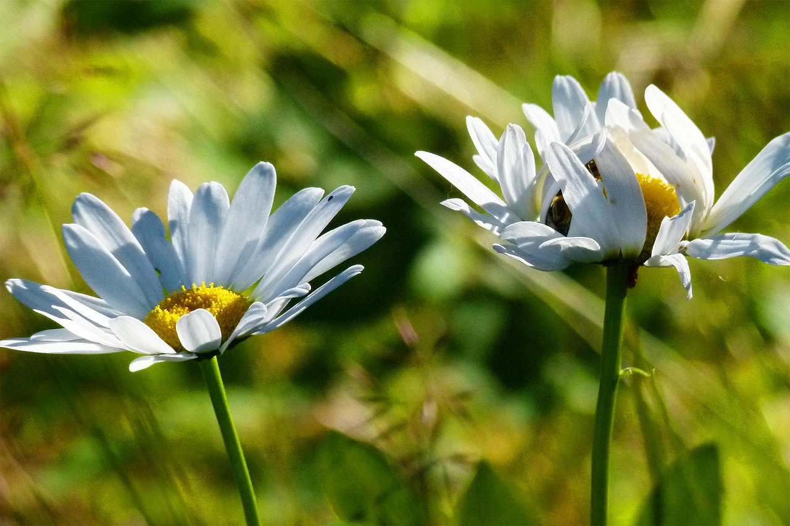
**Question:** what is distance between the white petal seen at (684, 138) and the blurred leaf seen at (490, 501)
In cm, please. Answer in JSON.
**Answer:** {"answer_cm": 6.4}

**Question:** Determine whether the yellow pollen disc seen at (194, 301) is located at a distance greater than 30cm from the camera. Answer in JSON.
**Answer:** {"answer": false}

**Question:** Can you estimate how far the yellow pollen disc seen at (194, 301) is from the flower stem seen at (607, 390) (cm)? Answer in JSON.
**Answer:** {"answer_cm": 6.4}

**Question:** how far away is the spot at (336, 250) from the camera in this shot
In cm, please. Answer in JSON.
**Answer:** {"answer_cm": 16.0}

**Question:** What is the distance between the camera and the blurred leaf seen at (490, 501) (cm)? Answer in JSON.
**Answer:** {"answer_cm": 18.1}

**Question:** Camera distance of the green leaf seen at (687, 491) (cm)? Answer in JSON.
**Answer:** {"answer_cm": 17.8}

**Question:** How much is the distance from the green leaf seen at (687, 491) to the spot at (336, 250) (cm)? Answer in JSON.
**Answer:** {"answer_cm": 6.8}

**Question:** Find the depth of the white petal seen at (684, 138). In cm, please. Answer in JSON.
**Answer:** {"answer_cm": 16.8}

